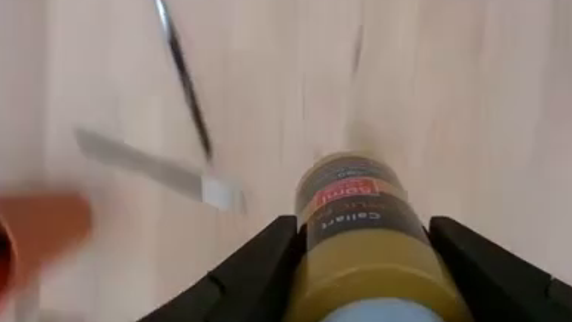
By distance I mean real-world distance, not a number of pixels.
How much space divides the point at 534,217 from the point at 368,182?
0.290m

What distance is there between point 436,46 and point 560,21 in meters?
0.091

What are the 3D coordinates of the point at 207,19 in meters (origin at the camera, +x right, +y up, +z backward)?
(-0.058, 0.106, -0.362)

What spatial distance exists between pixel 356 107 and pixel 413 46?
6.1cm

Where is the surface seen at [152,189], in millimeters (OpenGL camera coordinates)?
(-102, -22, -379)

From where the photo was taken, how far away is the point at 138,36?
370 millimetres

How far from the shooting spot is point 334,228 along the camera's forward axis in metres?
0.089

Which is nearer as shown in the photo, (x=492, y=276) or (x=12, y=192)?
(x=492, y=276)

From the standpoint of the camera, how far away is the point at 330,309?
0.074 metres

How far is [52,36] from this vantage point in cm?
37.8

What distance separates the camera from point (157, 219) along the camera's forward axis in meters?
0.381

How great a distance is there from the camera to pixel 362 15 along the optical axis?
0.348 m

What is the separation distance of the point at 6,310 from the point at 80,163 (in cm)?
13.9

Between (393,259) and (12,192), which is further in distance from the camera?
(12,192)

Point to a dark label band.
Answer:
[361,217]

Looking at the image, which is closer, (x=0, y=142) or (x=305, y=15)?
(x=305, y=15)

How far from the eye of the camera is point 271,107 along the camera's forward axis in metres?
0.362

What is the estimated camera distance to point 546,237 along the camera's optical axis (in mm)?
347
